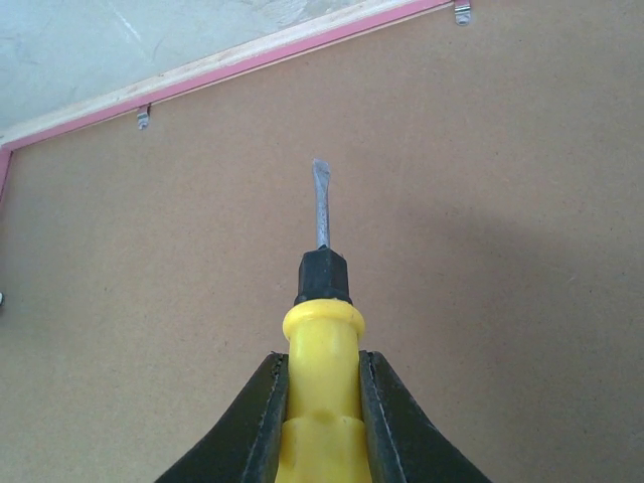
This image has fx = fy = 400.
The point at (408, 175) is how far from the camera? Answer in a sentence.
The point at (408, 175) is at a depth of 188 mm.
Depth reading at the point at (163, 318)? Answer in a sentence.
The distance between the camera and the point at (163, 318) comes out to 195 mm.
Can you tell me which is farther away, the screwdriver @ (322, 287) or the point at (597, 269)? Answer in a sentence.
Comparing the screwdriver @ (322, 287) with the point at (597, 269), the object at greater depth is the point at (597, 269).
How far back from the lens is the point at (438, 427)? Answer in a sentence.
Looking through the camera, the point at (438, 427) is about 147 mm away.
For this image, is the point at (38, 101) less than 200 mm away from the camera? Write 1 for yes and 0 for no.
0
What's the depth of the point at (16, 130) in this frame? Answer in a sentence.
Along the camera's viewing axis, the point at (16, 130) is 298 mm out.
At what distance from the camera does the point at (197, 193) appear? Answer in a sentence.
Measured from the camera, the point at (197, 193) is 219 mm away.
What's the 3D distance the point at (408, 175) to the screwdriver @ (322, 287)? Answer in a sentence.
In the real scene, the point at (408, 175) and the screwdriver @ (322, 287) are separated by 110 mm, point to point.
